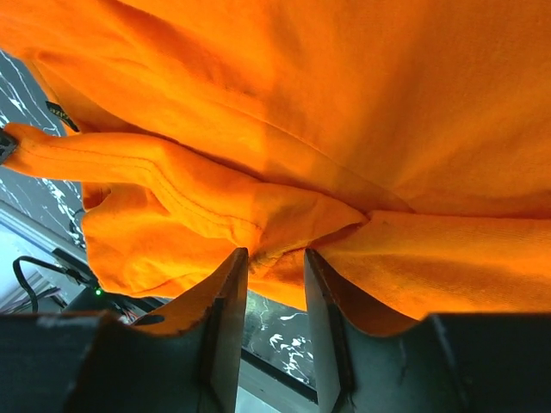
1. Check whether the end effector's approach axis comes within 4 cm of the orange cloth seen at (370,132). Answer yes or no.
No
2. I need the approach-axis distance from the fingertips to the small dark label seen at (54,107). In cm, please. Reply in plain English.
To be level with the small dark label seen at (54,107), the gripper must still advance 8.4 cm.
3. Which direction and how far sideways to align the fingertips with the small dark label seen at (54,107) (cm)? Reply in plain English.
The lateral shift required before the jaws line up with the small dark label seen at (54,107) is 12.4 cm to the left.
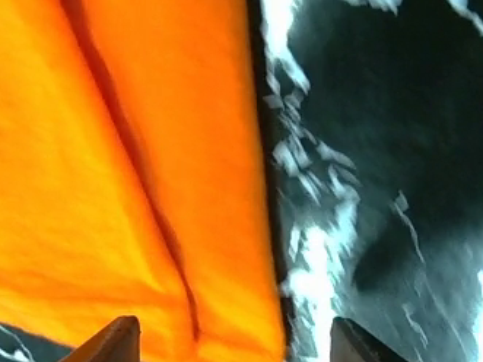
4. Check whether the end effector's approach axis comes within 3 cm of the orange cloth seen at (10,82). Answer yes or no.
No
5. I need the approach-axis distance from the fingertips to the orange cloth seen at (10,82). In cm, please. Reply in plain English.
To be level with the orange cloth seen at (10,82), the gripper must still advance 3.7 cm.
